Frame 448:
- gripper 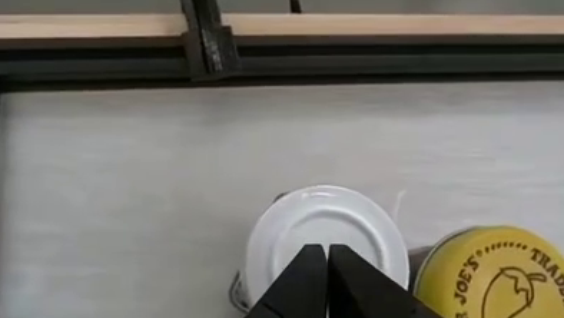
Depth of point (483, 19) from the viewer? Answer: about 27 cm
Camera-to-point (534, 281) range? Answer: about 12 cm
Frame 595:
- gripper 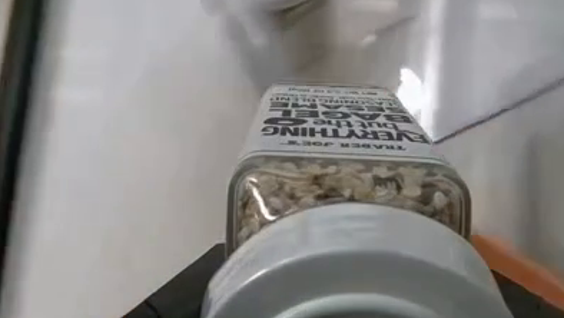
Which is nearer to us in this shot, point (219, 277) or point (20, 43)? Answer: point (219, 277)
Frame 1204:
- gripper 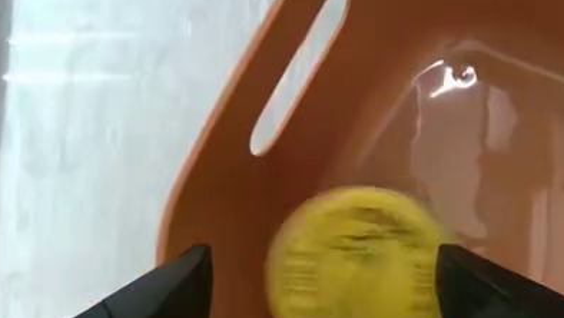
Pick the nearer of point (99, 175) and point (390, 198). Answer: point (390, 198)
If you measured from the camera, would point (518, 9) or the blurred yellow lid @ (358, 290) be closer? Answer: the blurred yellow lid @ (358, 290)
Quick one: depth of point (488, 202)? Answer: about 22 cm
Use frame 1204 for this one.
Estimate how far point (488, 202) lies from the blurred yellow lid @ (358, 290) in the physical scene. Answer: about 12 cm
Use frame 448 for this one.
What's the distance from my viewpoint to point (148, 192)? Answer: about 24 cm
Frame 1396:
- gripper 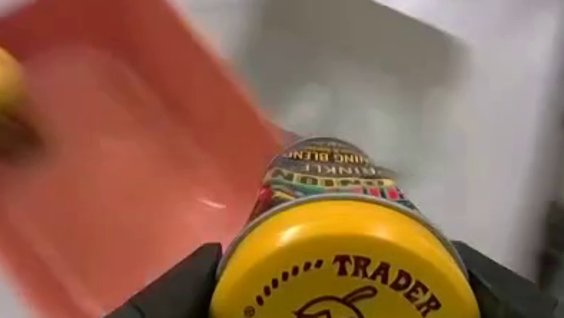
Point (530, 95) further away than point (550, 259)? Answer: yes
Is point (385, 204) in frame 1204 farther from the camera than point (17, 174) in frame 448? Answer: no
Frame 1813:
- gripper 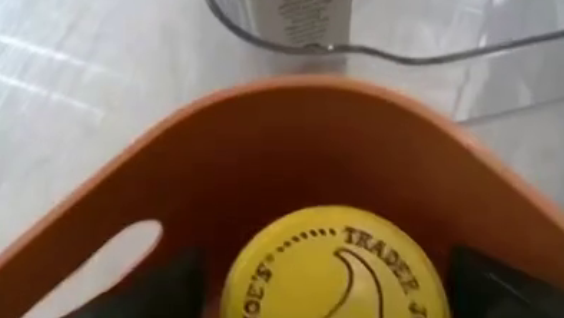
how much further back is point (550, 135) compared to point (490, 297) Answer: about 13 cm
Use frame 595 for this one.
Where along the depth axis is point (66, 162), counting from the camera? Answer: about 36 cm
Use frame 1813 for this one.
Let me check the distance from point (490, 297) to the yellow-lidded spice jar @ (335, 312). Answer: about 3 cm
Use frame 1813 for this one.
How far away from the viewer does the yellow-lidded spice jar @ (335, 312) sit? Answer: about 9 cm
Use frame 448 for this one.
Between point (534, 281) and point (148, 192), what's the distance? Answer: about 18 cm
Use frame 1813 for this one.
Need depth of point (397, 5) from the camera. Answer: about 25 cm
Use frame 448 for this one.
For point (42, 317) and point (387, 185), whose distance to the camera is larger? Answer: point (387, 185)
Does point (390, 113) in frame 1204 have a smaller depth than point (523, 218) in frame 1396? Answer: yes
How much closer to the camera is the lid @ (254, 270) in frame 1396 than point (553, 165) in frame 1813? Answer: 14 cm
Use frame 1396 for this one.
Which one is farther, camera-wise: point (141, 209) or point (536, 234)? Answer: point (536, 234)
